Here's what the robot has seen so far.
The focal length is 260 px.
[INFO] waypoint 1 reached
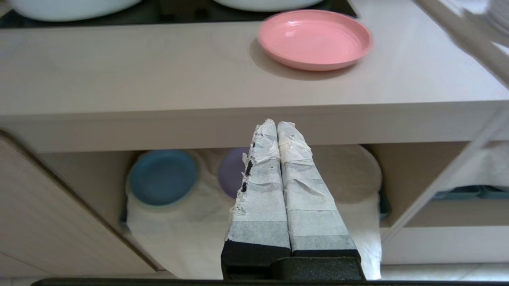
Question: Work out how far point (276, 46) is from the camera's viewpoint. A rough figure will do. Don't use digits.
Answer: Four hundred fifty-eight millimetres.

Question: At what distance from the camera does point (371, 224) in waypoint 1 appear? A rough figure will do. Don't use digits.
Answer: Seven hundred twenty-five millimetres.

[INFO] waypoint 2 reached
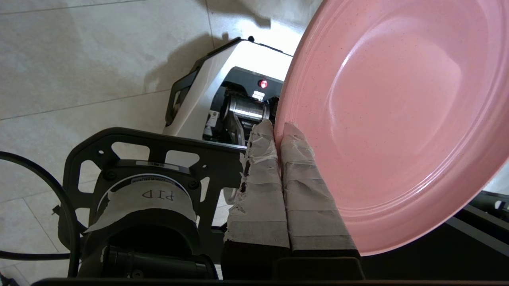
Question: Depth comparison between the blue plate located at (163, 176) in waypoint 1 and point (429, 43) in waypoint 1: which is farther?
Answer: The blue plate located at (163, 176) in waypoint 1.

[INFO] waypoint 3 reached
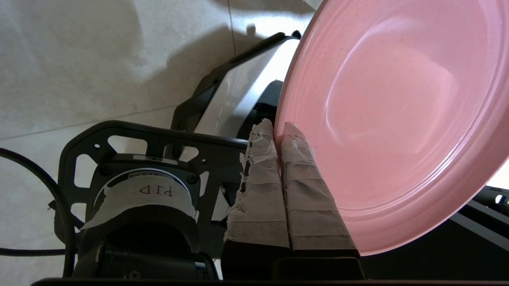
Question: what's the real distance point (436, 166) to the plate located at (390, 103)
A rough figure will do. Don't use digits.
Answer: Seventy-three millimetres.

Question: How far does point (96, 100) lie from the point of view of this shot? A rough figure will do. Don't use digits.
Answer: Six hundred forty millimetres.

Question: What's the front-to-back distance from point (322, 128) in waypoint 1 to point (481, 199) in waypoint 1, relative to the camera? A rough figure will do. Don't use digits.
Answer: Three hundred eighty-seven millimetres.

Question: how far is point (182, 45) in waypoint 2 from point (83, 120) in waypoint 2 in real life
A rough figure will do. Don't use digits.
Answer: Four hundred eighty-seven millimetres.

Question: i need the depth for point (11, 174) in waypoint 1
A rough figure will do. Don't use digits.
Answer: Four hundred sixty-one millimetres.

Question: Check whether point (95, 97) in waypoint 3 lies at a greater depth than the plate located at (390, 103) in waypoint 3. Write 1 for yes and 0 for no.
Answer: 1

